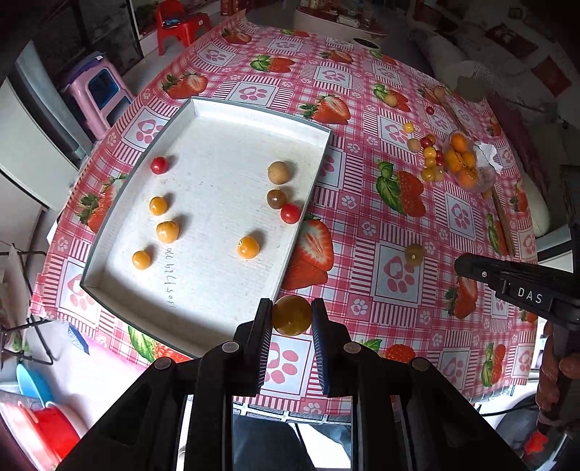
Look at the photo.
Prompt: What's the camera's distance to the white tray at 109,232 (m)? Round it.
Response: Looks like 0.19 m.

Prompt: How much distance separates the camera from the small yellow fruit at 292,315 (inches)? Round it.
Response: I'd estimate 4 in.

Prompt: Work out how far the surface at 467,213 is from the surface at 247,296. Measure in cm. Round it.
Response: ~37 cm

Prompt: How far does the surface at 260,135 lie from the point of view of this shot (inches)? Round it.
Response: Roughly 11 in.

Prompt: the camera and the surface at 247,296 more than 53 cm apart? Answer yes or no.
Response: no

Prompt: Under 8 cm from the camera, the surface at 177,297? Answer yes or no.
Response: no

